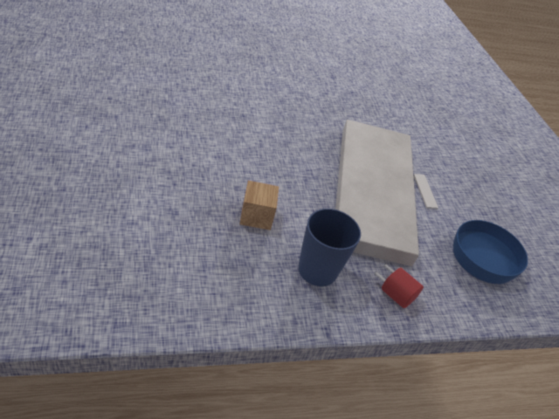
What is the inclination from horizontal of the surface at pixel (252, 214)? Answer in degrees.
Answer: 90 deg.
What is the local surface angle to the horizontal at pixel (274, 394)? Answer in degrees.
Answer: 0 deg.
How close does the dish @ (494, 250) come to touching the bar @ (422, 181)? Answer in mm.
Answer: 48 mm.
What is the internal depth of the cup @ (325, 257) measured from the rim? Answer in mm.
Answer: 65 mm.
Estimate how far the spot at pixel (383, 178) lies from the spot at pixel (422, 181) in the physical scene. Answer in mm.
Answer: 80 mm.
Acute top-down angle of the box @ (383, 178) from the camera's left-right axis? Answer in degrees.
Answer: 82 deg.
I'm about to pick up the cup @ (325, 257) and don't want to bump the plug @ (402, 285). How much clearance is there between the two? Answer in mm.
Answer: 39 mm.
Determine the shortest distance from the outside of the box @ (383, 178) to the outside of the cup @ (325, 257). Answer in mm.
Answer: 17 mm.
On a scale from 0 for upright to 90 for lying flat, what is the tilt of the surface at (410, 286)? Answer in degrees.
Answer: 88 deg.
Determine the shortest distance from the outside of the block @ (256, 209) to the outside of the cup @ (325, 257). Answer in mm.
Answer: 50 mm.
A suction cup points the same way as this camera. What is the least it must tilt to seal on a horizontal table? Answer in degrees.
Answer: 46 deg.
